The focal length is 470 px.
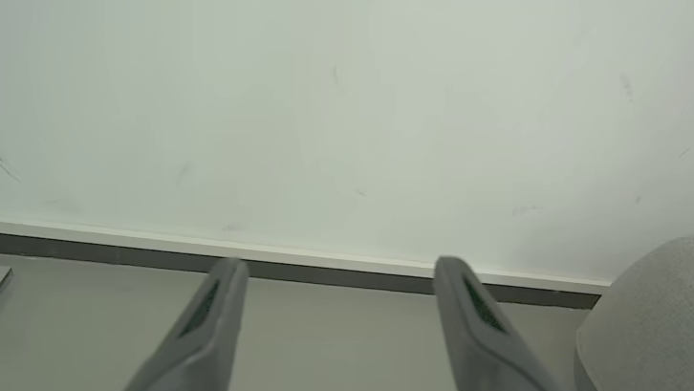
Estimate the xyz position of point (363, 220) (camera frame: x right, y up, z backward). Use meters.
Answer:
(0.025, -0.040, -0.757)

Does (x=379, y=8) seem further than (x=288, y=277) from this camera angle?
No

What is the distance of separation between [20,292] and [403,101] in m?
0.602

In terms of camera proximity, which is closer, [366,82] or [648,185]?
[366,82]

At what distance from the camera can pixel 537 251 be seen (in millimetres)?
846

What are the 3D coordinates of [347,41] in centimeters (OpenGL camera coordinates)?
(-0.1, 19.5, -60.2)

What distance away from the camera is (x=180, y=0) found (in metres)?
0.550

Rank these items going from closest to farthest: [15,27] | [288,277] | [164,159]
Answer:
[15,27]
[164,159]
[288,277]

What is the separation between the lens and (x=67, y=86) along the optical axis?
584 millimetres

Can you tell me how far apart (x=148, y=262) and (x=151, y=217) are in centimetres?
8.3

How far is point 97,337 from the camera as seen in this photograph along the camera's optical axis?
2.012 feet

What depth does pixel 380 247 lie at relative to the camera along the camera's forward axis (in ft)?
2.608

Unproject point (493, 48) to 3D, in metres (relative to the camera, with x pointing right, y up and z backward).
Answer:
(0.192, 0.194, -0.633)

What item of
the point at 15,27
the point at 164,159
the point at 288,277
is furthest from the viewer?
the point at 288,277

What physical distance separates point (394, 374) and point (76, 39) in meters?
0.608

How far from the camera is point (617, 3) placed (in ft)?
2.048

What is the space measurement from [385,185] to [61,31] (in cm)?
47.5

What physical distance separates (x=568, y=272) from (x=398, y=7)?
23.23 inches

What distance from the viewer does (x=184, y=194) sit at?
27.14 inches

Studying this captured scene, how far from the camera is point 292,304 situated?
0.752 metres

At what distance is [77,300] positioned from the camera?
65.4cm

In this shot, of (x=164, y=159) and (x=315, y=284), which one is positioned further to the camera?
(x=315, y=284)

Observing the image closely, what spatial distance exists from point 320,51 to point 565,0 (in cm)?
32.0
